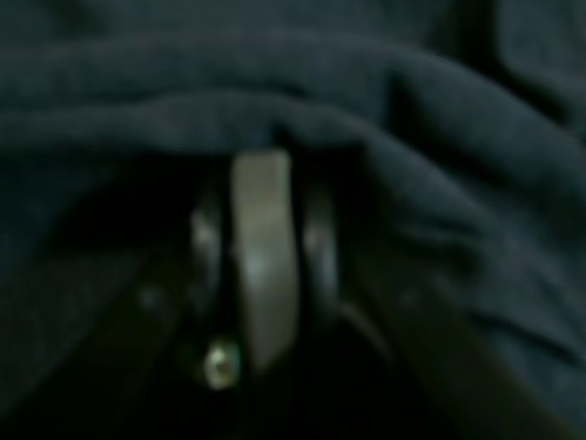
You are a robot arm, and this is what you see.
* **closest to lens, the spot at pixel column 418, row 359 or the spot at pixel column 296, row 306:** the spot at pixel column 418, row 359
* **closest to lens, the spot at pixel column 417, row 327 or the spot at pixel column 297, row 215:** the spot at pixel column 417, row 327
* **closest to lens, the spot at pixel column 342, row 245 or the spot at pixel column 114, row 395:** the spot at pixel column 114, row 395
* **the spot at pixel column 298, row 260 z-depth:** 9.2 cm
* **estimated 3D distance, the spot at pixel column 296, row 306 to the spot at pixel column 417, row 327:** 2.2 cm
